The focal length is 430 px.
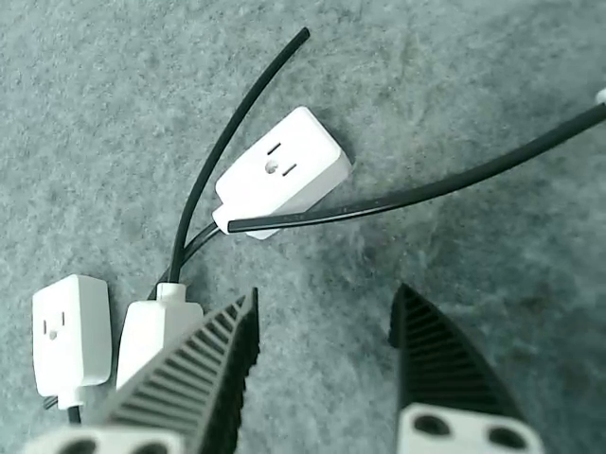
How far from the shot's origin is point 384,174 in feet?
0.539

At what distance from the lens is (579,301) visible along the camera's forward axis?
0.133 metres

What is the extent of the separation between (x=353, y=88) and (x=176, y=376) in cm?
13.3

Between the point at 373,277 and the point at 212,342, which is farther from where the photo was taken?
the point at 373,277

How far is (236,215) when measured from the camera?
167mm

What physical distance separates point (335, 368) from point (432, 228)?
0.061 metres

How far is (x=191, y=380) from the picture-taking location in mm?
93

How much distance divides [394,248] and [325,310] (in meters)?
0.035

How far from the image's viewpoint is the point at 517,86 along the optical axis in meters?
0.152

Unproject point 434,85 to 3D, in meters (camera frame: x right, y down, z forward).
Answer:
(0.053, -0.053, 0.164)

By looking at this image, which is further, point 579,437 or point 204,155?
point 204,155

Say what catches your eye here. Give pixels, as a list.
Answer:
- black cable (429, 191)

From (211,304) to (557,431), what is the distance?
12.7 cm

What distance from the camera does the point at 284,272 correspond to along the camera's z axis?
0.558 feet

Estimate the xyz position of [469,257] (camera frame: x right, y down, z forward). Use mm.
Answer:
(59, 11, 145)

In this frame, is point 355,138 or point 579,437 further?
point 355,138

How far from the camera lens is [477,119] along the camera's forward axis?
0.510 ft

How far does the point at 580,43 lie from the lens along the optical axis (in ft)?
0.479
